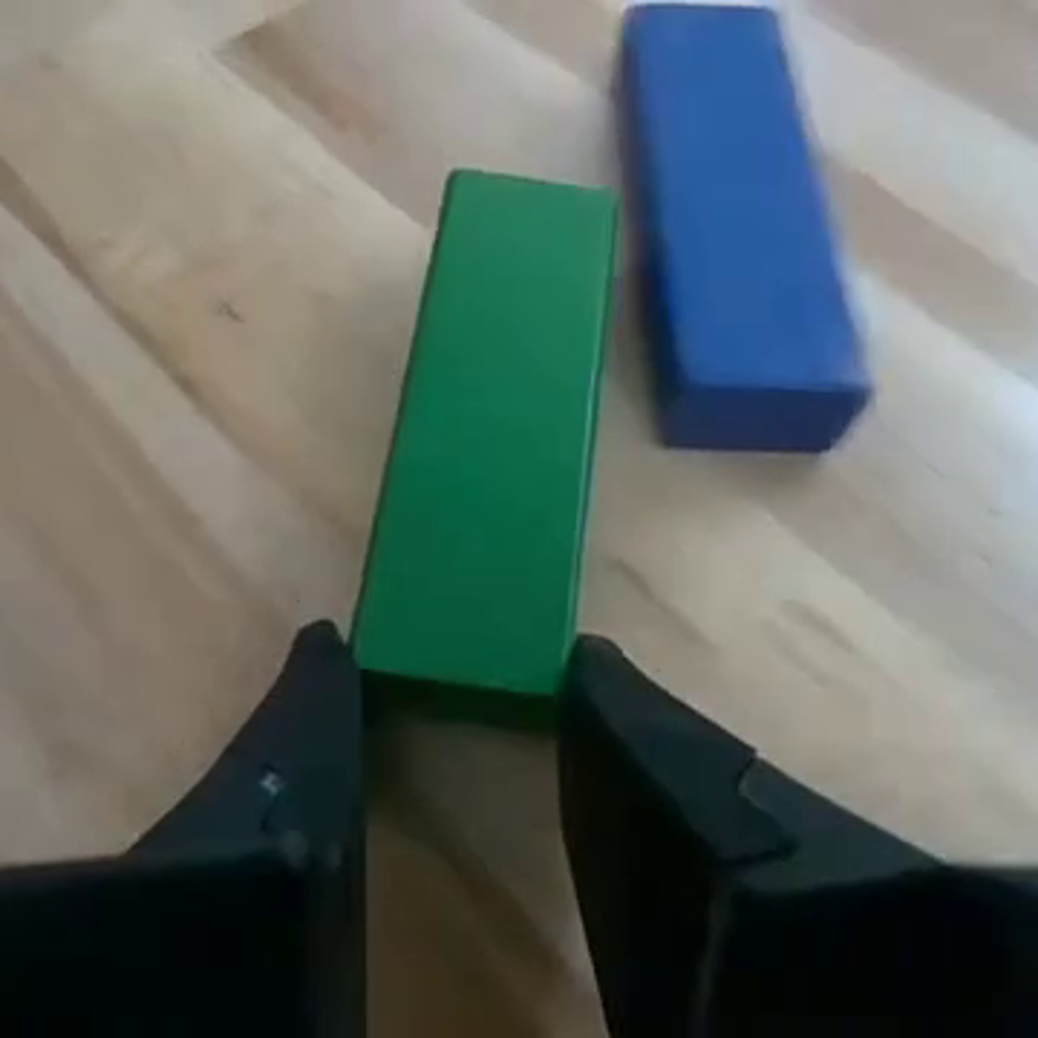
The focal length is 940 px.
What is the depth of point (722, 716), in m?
0.10
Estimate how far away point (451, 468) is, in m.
0.10
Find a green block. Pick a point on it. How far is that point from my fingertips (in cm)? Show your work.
Where the fingertips would meet: pixel (502, 678), depth ≈ 10.9 cm
Green block: pixel (465, 615), depth ≈ 9.2 cm
Forward = object depth − fingertip depth = 9.2 − 10.9 = -1.7 cm
Right of the fingertips ≈ -0.5 cm
Down from the fingertips ≈ -0.9 cm
Distance = √(forward² + right² + down²) = √((-1.7)² + (-0.5)² + (-0.9)²) = 2.0 cm
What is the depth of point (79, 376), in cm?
11.9
